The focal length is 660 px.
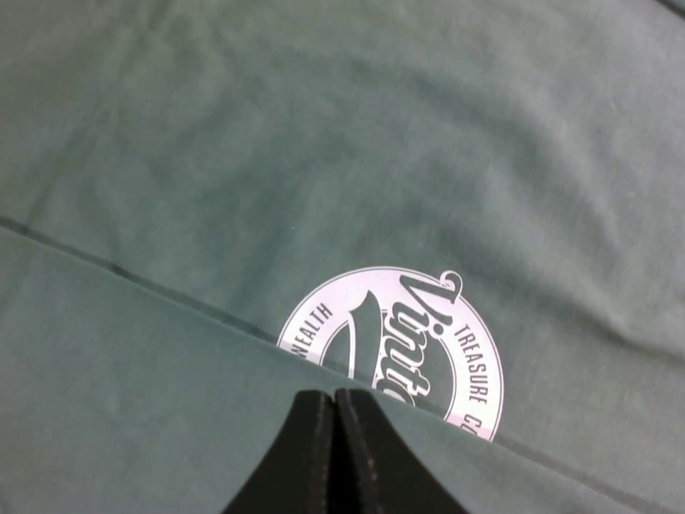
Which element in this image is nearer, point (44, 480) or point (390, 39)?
point (44, 480)

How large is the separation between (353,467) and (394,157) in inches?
7.66

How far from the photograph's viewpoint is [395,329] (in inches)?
9.80

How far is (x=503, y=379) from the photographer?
0.804 ft

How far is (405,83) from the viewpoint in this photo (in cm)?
27.8

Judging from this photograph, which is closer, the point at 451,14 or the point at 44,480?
the point at 44,480

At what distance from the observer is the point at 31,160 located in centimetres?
26.2

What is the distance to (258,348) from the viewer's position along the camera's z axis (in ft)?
0.801

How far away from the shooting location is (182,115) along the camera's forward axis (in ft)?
0.887

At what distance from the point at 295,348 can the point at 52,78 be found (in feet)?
0.499

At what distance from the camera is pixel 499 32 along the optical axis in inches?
11.29

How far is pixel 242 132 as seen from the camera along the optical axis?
0.883ft

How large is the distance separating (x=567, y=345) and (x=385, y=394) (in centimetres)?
7.0

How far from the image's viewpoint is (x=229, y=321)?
0.247 meters

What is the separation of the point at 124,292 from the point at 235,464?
0.251 feet

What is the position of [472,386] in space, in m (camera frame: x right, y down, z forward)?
(0.048, 0.048, 0.244)

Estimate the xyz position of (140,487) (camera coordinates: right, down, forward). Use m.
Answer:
(-0.071, 0.081, 0.229)

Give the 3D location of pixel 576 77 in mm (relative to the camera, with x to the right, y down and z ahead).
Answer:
(97, -75, 282)

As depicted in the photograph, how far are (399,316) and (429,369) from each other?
2.2 cm

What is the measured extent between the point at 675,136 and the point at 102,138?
232 mm
